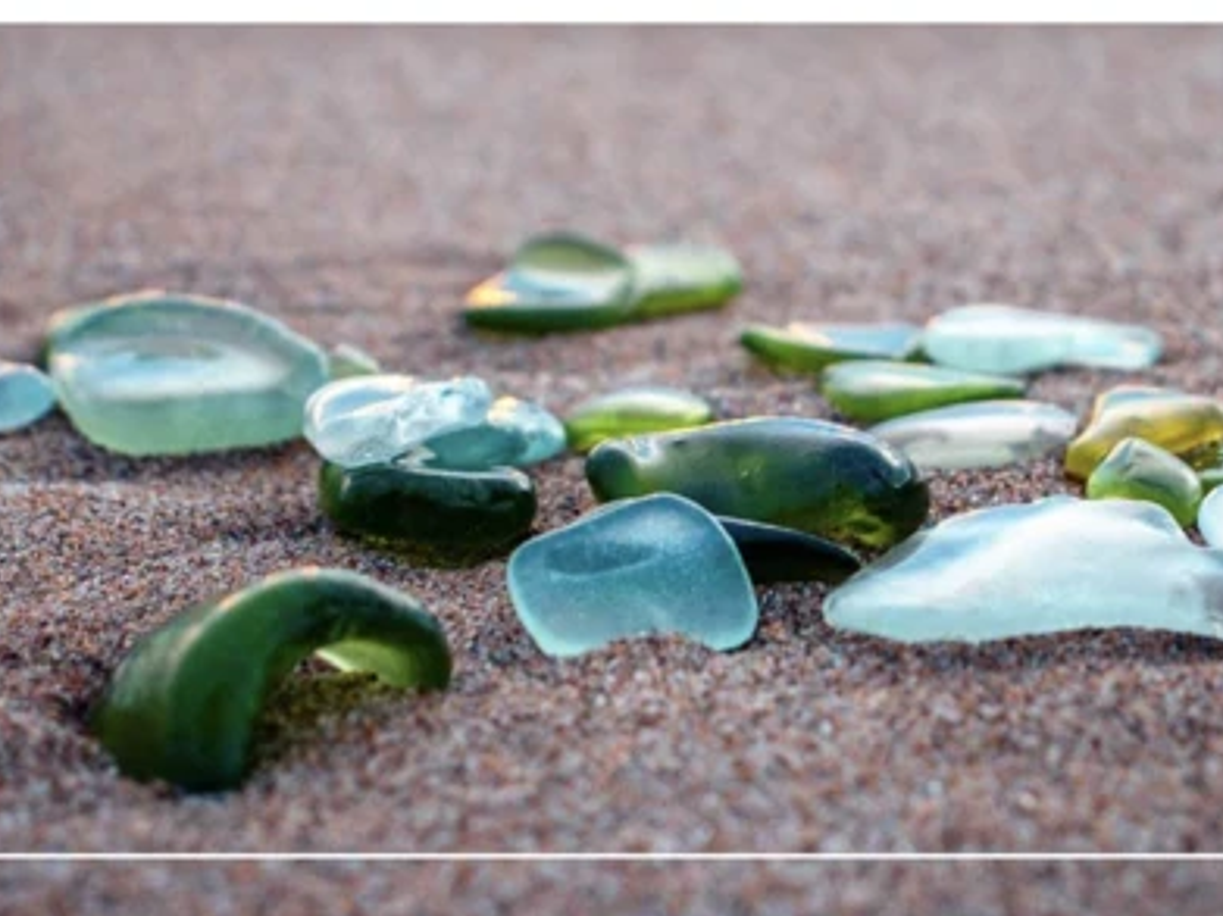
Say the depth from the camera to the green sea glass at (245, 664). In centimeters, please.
25 cm from the camera.
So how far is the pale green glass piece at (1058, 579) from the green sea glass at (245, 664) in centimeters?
Roughly 7 cm in a straight line.
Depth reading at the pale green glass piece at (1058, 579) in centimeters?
Depth: 26 cm.
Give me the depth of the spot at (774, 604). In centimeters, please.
That's 27 cm.
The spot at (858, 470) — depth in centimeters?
Maybe 28 cm.
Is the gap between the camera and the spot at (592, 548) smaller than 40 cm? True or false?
True
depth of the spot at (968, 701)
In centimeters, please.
25 cm.
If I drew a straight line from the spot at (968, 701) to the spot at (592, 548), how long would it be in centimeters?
About 4 cm.
